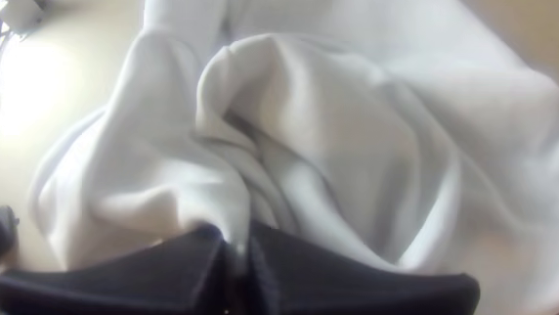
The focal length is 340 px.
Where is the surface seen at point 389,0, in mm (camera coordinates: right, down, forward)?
(85, -114, 221)

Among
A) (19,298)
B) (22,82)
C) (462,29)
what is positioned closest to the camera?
(19,298)

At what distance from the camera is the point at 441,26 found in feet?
0.66

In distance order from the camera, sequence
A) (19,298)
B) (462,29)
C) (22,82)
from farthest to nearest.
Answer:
(22,82), (462,29), (19,298)

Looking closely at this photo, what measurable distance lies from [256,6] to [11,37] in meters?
0.42

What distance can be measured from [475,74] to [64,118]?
1.073 feet

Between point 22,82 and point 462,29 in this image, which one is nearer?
point 462,29

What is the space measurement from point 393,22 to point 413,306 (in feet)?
0.71

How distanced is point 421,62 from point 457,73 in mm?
28

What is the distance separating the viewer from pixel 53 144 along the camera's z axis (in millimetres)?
251

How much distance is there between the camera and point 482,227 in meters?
0.16

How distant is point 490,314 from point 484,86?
12.7 cm

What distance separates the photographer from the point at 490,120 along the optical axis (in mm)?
163

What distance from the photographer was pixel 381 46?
0.689 ft

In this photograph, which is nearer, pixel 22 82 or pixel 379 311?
pixel 379 311

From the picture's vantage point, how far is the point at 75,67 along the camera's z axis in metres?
0.29

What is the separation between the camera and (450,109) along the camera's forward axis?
16.5 cm

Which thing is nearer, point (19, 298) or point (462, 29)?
point (19, 298)

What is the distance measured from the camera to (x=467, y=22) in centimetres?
19.3

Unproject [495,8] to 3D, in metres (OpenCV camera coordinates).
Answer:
(0.187, -0.120, 0.219)

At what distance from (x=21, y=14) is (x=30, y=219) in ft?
1.07

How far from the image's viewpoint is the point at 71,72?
0.29 meters

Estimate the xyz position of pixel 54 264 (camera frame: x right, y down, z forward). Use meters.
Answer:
(-0.166, 0.084, 0.202)
